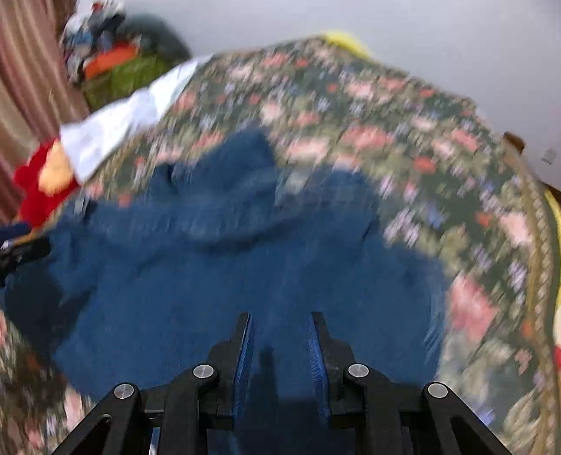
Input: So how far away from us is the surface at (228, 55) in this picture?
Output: 610mm
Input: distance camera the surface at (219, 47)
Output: 1235mm
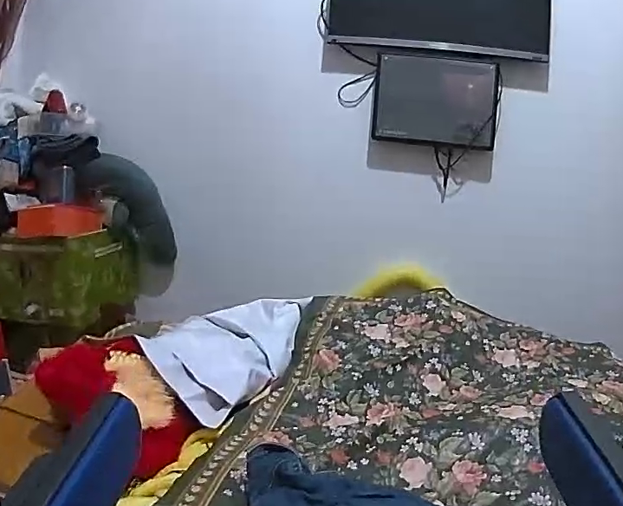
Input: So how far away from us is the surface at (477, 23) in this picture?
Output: 1551mm
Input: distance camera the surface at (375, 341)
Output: 982mm
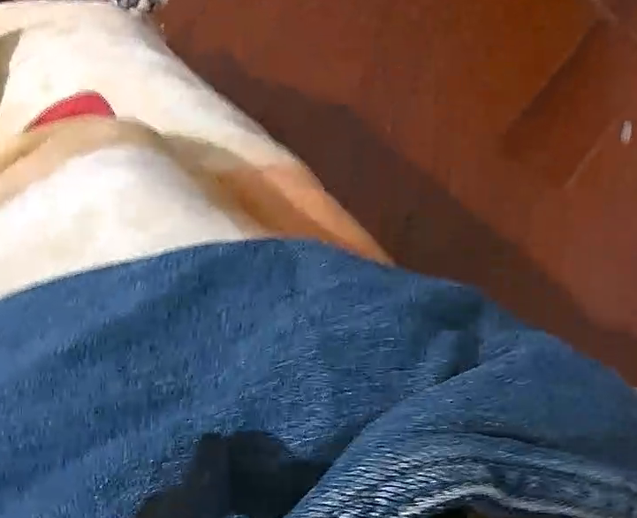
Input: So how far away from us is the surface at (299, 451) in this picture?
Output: 109mm
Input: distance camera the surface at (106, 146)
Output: 218mm
